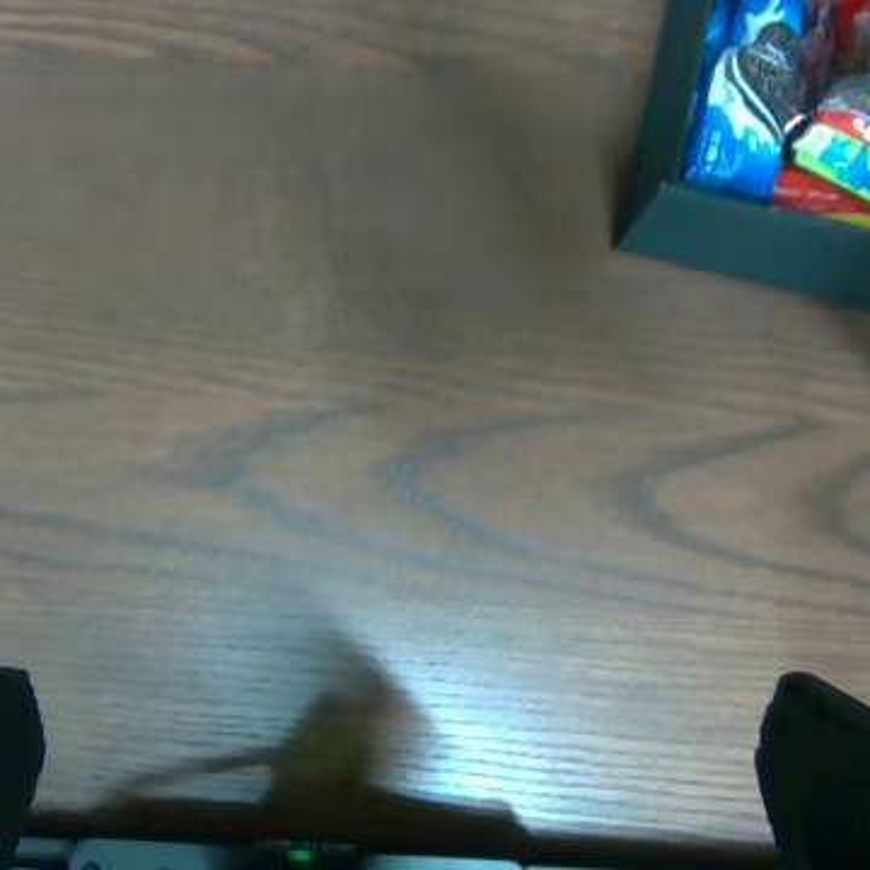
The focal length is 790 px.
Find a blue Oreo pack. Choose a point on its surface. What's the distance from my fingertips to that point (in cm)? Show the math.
Where the fingertips would meet: at (384, 713), depth ≈ 9.5 cm
Blue Oreo pack: at (743, 109), depth ≈ 31.4 cm
Ahead = object depth - fingertip depth = 31.4 - 9.5 = 21.9 cm
Right of the fingertips ≈ 14.2 cm
Down from the fingertips ≈ -16.5 cm
Total distance = sqrt(ahead^2 + right^2 + down^2) = sqrt(21.9^2 + 14.2^2 + (-16.5)^2) = 30.9 cm
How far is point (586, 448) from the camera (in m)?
0.39
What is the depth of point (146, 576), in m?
0.38
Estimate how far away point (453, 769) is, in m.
0.37
